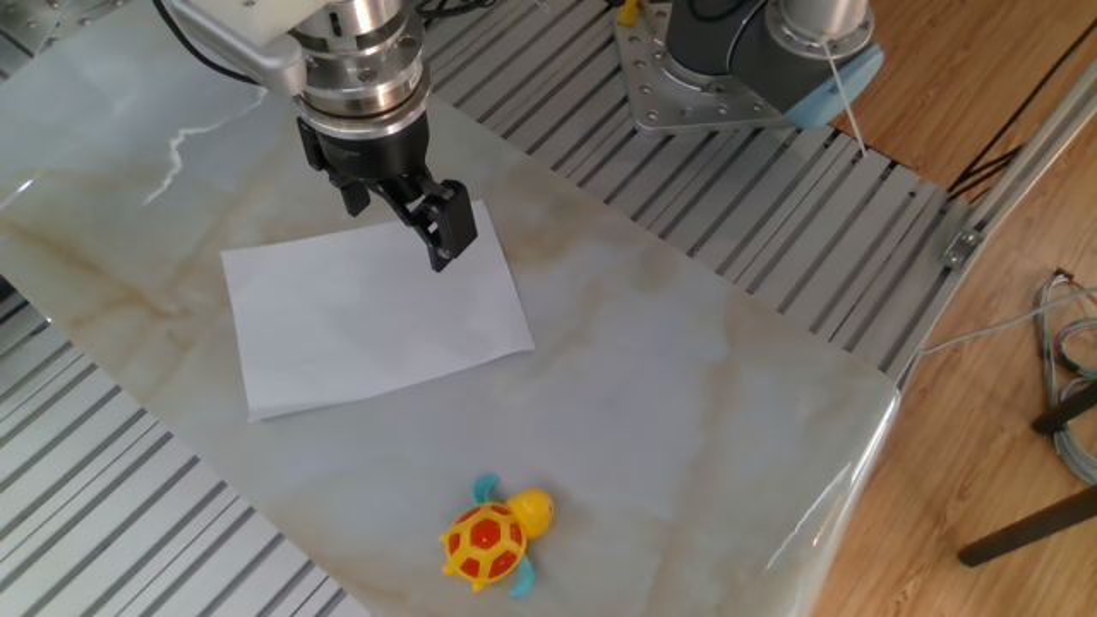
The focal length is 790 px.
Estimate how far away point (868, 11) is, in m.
0.79
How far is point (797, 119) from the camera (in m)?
0.90
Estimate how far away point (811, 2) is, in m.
0.78
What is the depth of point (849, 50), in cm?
82.4
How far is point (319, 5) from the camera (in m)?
0.42
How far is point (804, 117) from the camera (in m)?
0.88
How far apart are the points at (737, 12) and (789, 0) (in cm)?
10.0
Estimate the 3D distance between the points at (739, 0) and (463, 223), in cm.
50.8
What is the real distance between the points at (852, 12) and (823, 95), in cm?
9.5
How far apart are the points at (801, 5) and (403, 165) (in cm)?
48.4
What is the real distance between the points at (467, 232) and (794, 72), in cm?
46.9
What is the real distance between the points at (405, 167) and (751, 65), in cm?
52.7
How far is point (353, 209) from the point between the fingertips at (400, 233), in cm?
4.4
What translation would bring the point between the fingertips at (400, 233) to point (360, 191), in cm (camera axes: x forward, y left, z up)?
-0.3, 3.2, 3.5
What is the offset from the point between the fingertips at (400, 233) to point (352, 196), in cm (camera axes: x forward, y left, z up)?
-0.8, 3.7, 3.0
